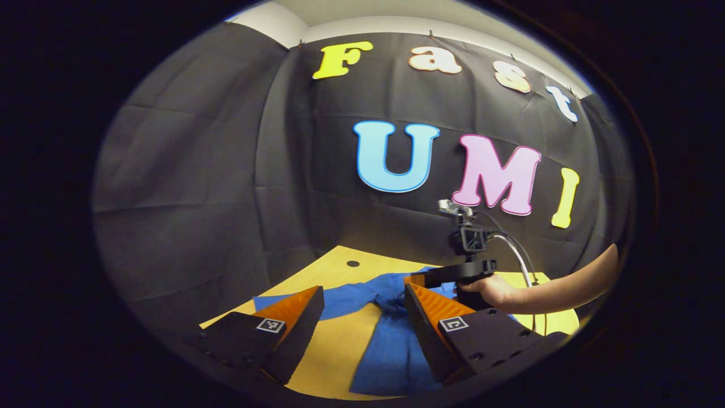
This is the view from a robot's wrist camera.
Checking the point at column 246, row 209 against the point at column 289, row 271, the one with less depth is the point at column 246, row 209.
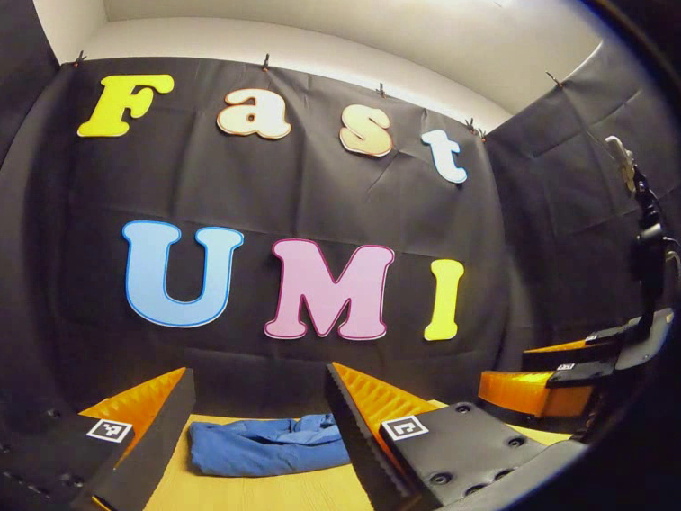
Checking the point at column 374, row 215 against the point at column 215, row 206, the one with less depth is the point at column 215, row 206.
